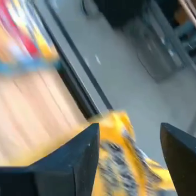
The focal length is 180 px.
Along the hand's own axes, what displacement gets it to the yellow packet at (122, 150)? Use a full sentence. Answer: In gripper coordinates, the offset from the fingertips to the yellow packet at (122, 150) is 0.3 cm left, 6.7 cm down and 6.9 cm forward.
